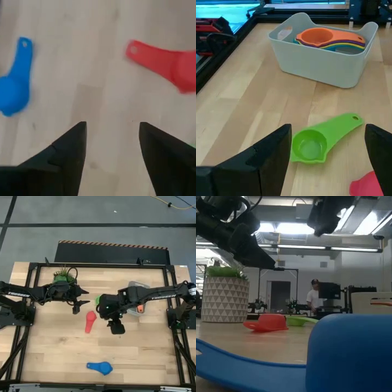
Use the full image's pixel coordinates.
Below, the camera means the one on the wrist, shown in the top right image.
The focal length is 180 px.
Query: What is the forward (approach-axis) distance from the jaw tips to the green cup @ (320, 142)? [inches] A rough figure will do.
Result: around 5 in
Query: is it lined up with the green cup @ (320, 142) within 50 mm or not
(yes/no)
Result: no
